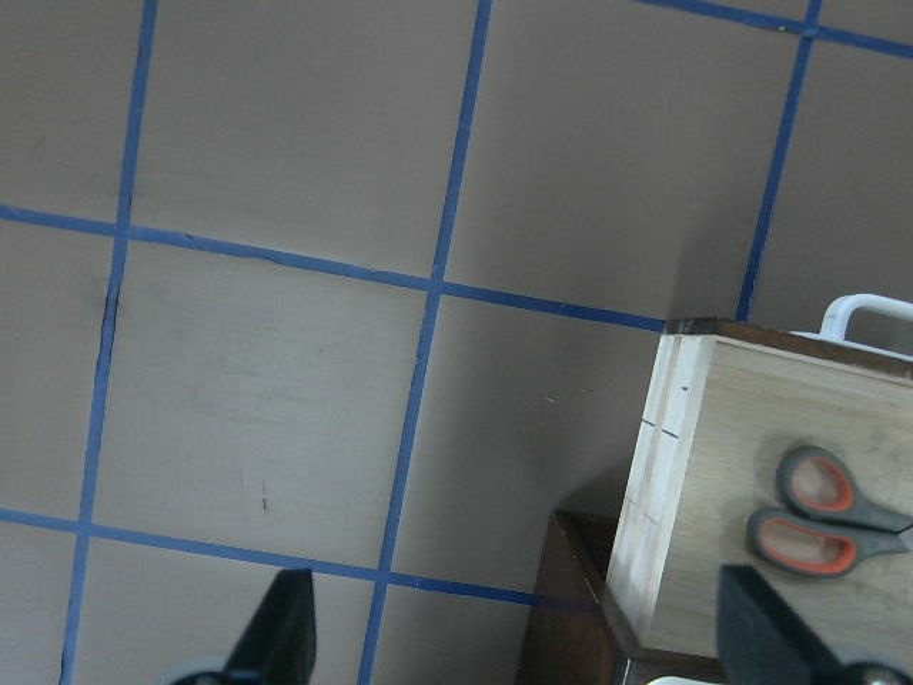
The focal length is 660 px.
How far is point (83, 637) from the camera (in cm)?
53.6
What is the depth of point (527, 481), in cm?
53.2
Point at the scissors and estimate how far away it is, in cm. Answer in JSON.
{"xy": [835, 527], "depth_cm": 40.5}
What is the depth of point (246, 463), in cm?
52.4
